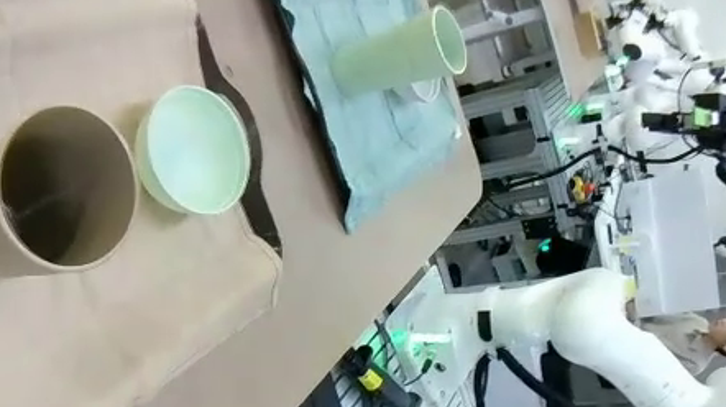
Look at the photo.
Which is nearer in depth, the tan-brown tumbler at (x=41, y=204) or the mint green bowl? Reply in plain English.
Going with the tan-brown tumbler.
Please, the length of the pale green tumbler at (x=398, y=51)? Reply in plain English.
I make the pale green tumbler at (x=398, y=51) about 172 millimetres.
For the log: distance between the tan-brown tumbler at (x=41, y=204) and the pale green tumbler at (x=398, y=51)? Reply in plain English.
Approximately 472 millimetres.
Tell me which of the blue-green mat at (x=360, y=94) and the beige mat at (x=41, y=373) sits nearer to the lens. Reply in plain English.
Should be the beige mat.
